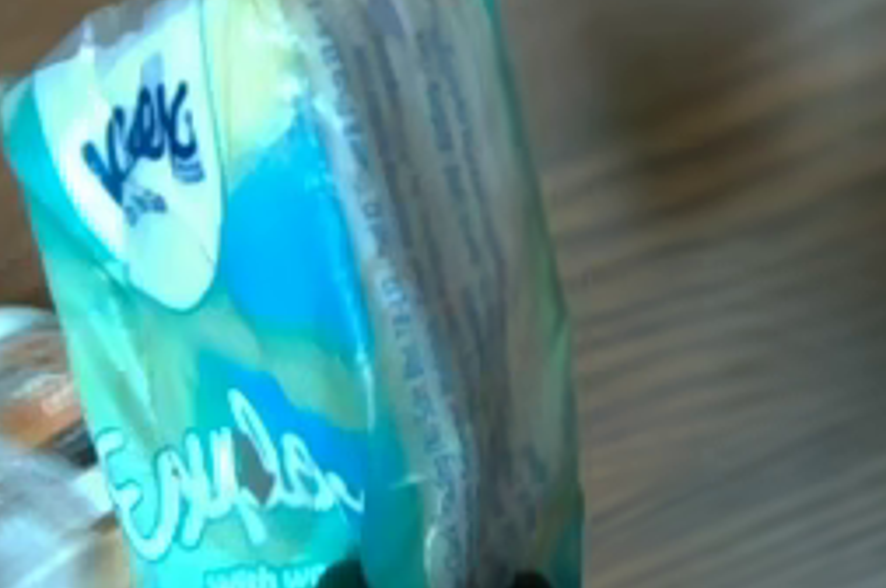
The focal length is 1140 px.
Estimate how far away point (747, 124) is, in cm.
21.7
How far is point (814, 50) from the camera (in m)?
0.21
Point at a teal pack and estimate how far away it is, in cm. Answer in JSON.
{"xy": [264, 141], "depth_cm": 8.0}
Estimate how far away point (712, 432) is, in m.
0.23
